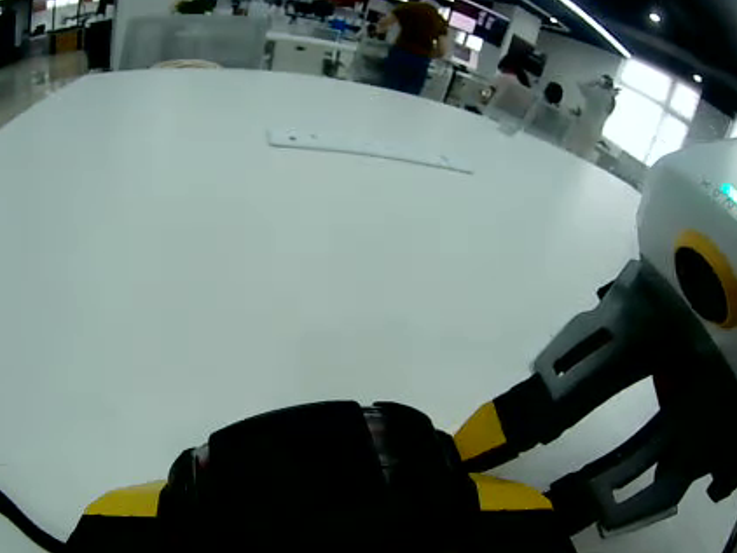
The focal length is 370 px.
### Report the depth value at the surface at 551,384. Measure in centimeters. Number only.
13.1

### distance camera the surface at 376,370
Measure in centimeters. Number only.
19.7

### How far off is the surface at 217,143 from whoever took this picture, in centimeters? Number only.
38.3

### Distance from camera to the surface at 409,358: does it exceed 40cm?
No.

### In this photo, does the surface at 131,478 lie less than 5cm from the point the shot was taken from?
No.

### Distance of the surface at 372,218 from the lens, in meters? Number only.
0.329

